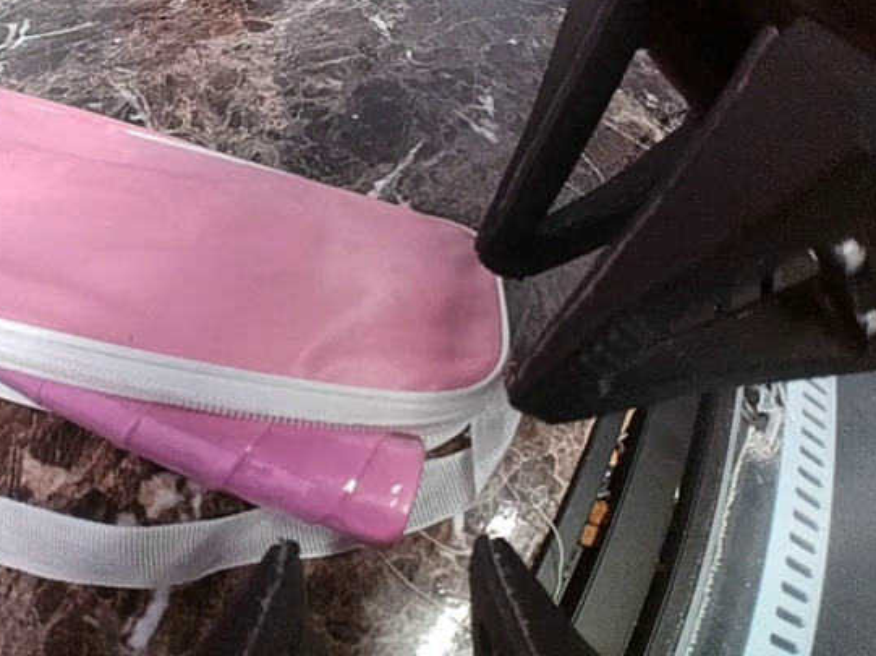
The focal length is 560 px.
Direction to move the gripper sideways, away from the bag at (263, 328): right.
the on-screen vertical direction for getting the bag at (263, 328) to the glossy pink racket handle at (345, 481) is down
